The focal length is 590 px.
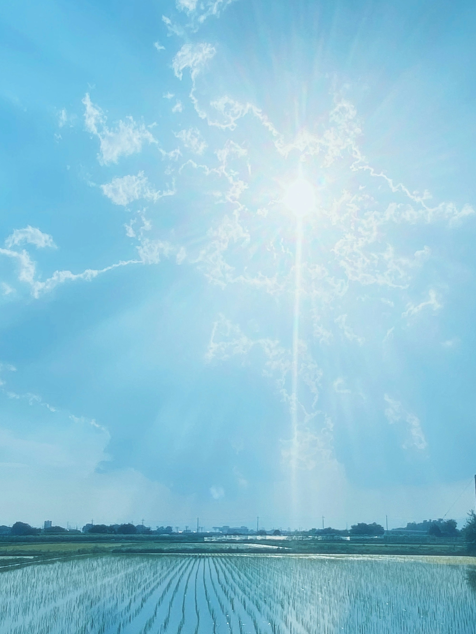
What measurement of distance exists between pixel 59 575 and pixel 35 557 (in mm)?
13138

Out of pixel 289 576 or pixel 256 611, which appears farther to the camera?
pixel 289 576

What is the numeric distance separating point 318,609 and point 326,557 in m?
28.3

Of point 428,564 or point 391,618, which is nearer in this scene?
point 391,618

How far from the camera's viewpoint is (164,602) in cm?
1884

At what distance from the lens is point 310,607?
17553mm

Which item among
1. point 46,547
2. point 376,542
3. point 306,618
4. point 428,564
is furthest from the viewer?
point 376,542

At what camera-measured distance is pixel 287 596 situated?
19.9 metres

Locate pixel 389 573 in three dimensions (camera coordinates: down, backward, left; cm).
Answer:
(1282, -2906, -751)

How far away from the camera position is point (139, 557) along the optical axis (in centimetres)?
4021

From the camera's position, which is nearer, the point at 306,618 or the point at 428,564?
the point at 306,618

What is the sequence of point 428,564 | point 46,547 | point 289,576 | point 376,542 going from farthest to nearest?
1. point 376,542
2. point 46,547
3. point 428,564
4. point 289,576

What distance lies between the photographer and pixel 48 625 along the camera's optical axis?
1446cm

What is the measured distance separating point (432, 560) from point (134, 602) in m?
28.5

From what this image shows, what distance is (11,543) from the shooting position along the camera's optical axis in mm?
58042

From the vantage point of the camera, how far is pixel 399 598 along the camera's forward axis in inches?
786

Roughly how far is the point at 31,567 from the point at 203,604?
15635mm

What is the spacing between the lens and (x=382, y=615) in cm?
1655

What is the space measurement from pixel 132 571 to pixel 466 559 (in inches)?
984

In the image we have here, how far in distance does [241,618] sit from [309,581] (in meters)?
10.1

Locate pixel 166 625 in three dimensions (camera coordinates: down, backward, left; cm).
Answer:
(802, -1492, 185)

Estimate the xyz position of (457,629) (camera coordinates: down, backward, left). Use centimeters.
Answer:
(794, -1481, -554)

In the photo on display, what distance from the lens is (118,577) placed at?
25.9m
